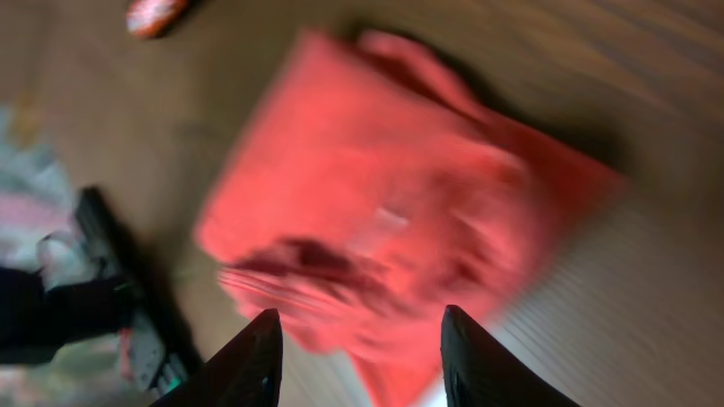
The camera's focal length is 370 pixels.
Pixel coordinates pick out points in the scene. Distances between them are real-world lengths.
What's the as-the-crow-flies distance from the spot at (365, 65) to the spot at (313, 163)?

72 mm.

How far does the camera sit from the spot at (313, 163)?

251 mm.

how far away is the spot at (657, 131) from the spot at (396, 200)

132 mm.

How far from the camera would you say the spot at (657, 131) is?

175 mm.

Give me the range from the camera to the spot at (465, 267).

195 mm.

Calculate the distance from the spot at (205, 40) to the spot at (59, 18).

447 mm.

In this picture, how far from the camera is the spot at (59, 18)?

616 mm.

